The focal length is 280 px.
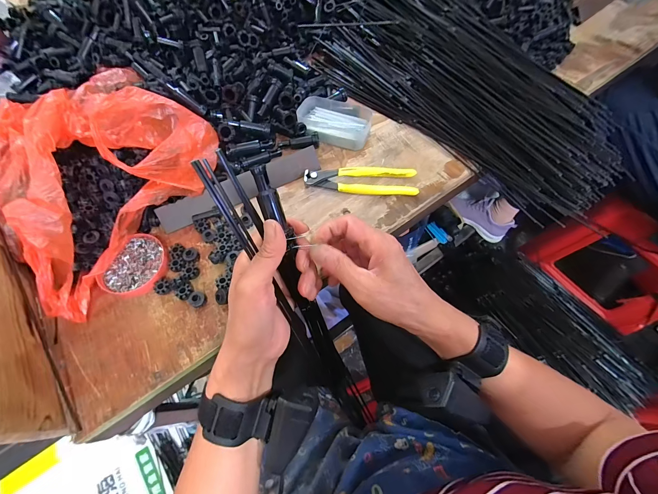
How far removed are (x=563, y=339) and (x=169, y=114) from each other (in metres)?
1.112

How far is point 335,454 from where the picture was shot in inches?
14.31

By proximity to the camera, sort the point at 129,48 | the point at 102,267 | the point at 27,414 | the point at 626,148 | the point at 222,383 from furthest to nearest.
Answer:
the point at 626,148 > the point at 129,48 > the point at 102,267 > the point at 27,414 > the point at 222,383

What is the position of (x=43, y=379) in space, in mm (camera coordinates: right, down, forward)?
(-297, 138, 295)

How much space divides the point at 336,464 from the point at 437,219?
81.8 centimetres

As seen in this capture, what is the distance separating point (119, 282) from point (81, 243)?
0.239ft

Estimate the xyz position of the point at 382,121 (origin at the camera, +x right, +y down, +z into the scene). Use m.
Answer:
(0.095, -0.223, 0.503)

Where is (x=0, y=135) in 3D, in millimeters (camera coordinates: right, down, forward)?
(-406, -138, 349)

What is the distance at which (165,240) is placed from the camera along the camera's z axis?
0.388 meters

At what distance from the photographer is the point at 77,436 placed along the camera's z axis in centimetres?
28.3

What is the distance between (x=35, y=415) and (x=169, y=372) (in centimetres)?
11.2

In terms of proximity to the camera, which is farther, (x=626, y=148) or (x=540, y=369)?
(x=626, y=148)

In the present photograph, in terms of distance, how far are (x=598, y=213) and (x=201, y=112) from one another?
3.431 feet

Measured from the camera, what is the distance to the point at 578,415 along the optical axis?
25.8 cm

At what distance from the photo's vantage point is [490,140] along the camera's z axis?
0.439 m

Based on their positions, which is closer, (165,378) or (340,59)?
(165,378)

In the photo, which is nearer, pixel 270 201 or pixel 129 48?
pixel 270 201

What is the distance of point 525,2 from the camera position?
60.9 cm

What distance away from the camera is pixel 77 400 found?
11.72 inches

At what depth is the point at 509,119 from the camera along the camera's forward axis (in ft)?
1.410

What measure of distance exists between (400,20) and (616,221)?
77.8 cm

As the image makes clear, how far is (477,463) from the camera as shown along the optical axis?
33.0cm

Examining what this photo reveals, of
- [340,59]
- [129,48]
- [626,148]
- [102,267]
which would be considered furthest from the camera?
[626,148]
